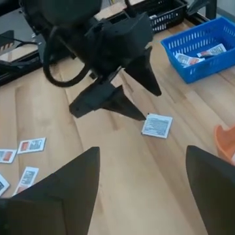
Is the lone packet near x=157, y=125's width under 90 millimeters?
yep
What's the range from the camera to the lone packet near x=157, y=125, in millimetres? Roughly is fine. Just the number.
404
